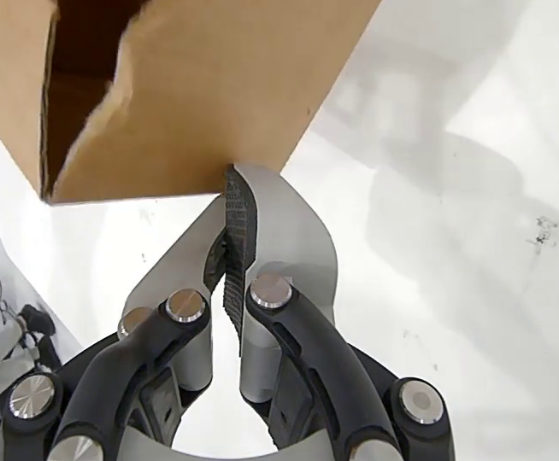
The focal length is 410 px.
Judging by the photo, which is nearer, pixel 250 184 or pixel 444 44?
pixel 250 184

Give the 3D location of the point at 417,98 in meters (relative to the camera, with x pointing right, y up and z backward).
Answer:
(0.052, 0.050, -0.157)

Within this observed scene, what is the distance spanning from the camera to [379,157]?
6.84 inches

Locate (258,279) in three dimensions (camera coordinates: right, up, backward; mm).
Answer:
(-5, -10, -87)

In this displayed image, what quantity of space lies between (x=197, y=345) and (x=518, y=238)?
0.12 m

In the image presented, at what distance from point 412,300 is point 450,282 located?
20mm

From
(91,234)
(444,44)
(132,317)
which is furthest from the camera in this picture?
(91,234)

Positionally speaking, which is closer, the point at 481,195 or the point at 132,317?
the point at 132,317

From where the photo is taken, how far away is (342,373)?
0.240 feet

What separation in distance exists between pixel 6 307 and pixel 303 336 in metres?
3.31

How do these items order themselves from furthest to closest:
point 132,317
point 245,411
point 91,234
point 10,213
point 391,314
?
point 10,213 → point 91,234 → point 245,411 → point 391,314 → point 132,317

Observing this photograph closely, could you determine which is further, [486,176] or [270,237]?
[486,176]

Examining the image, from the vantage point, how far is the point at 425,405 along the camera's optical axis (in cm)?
7.5

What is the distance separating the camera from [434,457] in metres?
0.07

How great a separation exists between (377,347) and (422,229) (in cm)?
6.3

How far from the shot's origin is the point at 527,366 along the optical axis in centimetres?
15.8

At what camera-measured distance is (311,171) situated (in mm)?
198

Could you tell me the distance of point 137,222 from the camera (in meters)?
0.32

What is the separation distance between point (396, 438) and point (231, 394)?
9.09 inches

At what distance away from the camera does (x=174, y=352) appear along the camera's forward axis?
76 mm

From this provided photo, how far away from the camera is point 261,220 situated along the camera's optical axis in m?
0.10

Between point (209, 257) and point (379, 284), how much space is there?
10.7 centimetres

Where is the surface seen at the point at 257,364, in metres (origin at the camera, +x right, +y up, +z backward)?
(-0.005, -0.028, -0.087)
